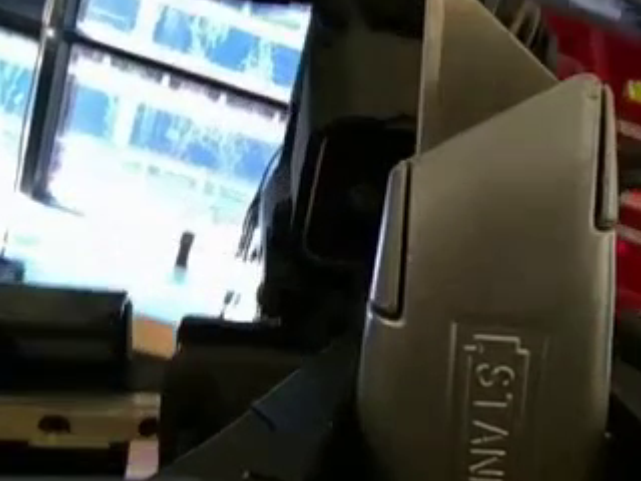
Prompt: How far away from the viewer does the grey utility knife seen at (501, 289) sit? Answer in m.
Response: 0.07 m

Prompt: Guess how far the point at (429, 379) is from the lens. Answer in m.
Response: 0.07 m

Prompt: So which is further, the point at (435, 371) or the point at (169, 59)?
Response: The point at (169, 59)

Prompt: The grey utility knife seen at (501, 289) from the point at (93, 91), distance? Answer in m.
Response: 2.81 m

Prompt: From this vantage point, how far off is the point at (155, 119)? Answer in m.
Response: 2.69 m

